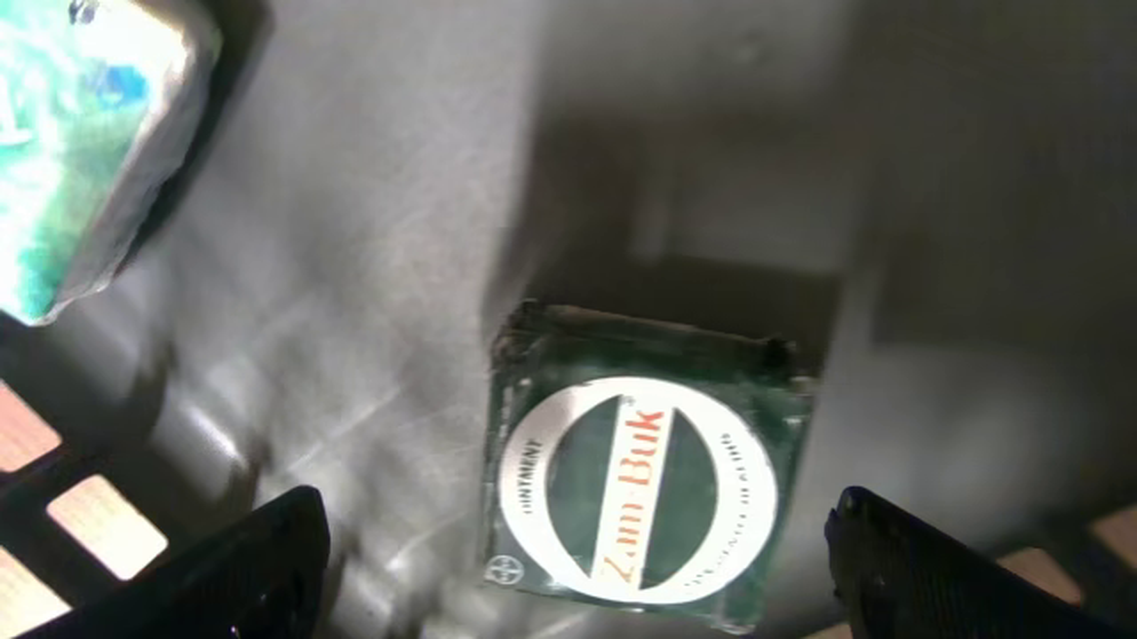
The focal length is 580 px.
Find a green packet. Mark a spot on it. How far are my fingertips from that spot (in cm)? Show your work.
Where the fingertips would meet: at (567, 524), depth ≈ 9.5 cm
Green packet: at (649, 410), depth ≈ 10.4 cm
Ahead = object depth - fingertip depth = 10.4 - 9.5 = 0.9 cm
Right of the fingertips ≈ 1.5 cm
Down from the fingertips ≈ -1.8 cm
Total distance = sqrt(ahead^2 + right^2 + down^2) = sqrt(0.9^2 + 1.5^2 + (-1.8)^2) = 2.5 cm
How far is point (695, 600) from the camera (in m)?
0.115
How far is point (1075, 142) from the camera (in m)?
0.108
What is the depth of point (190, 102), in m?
0.113
